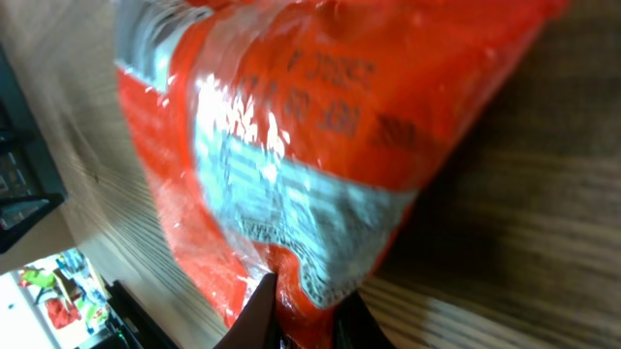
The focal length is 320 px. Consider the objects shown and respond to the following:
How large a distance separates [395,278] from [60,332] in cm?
253.6

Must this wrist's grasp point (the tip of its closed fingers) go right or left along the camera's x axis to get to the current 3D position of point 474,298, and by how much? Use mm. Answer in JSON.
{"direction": "right", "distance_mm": 42}

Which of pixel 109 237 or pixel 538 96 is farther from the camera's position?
pixel 109 237

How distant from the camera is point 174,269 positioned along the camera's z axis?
258mm

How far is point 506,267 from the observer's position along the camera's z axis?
71mm

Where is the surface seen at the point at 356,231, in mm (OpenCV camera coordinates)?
(10, 11, 61)

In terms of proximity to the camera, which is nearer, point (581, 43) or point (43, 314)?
point (581, 43)

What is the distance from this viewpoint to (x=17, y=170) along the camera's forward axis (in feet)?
1.646

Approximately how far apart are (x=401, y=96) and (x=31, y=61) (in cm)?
46.0

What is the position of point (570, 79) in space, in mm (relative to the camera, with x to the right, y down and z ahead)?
(44, -16, 53)

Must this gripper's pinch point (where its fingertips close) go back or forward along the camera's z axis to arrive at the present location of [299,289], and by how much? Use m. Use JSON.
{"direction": "back", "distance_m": 0.027}

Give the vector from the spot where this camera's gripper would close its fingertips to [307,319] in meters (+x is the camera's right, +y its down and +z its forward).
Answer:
(0.000, -0.003, -0.027)

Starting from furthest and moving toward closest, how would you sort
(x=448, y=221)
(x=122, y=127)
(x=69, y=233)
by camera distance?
(x=69, y=233) > (x=122, y=127) > (x=448, y=221)

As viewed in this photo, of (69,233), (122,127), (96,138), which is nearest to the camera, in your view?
(122,127)

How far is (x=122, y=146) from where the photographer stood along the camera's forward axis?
23.6 centimetres

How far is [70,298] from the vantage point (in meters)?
1.817

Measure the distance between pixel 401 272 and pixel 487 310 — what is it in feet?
0.076

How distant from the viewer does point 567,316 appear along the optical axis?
0.216ft

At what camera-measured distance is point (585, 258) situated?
0.197 feet

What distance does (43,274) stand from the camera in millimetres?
1769

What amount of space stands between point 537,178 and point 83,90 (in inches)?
11.95

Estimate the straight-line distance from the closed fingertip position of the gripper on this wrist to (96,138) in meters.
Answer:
0.270

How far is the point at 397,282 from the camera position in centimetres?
9.5

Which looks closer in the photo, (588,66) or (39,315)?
(588,66)

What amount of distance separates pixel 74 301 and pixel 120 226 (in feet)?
6.603

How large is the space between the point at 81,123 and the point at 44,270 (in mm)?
2033

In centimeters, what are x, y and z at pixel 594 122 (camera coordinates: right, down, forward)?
(4.8, -0.9, 5.2)
